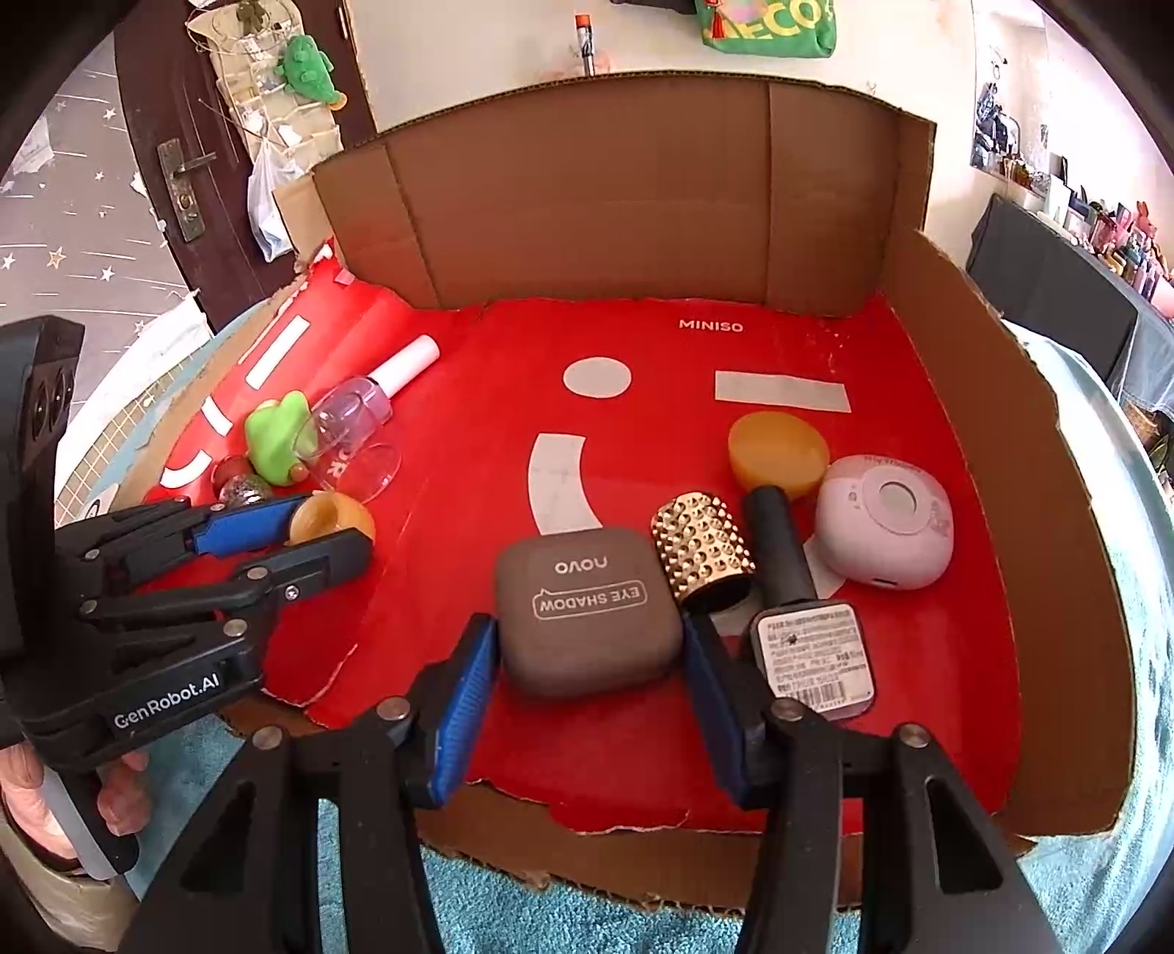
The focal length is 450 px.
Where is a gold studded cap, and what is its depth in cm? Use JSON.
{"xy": [701, 551], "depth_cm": 11.9}
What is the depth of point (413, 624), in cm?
14.1
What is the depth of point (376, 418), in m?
0.20
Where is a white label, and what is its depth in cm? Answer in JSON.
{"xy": [808, 639], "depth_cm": 10.3}
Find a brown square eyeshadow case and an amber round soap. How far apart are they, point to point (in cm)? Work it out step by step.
Brown square eyeshadow case: pixel (584, 617), depth ≈ 10.8 cm
Amber round soap: pixel (778, 448), depth ≈ 14.7 cm
Offset in the image plane ≈ 8.3 cm
Depth offset = 14.7 - 10.8 = 3.9 cm
Distance = sqrt(offset in the image plane^2 + depth offset^2) = sqrt(8.3^2 + 3.9^2) = 9.2 cm
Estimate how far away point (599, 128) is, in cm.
16.4
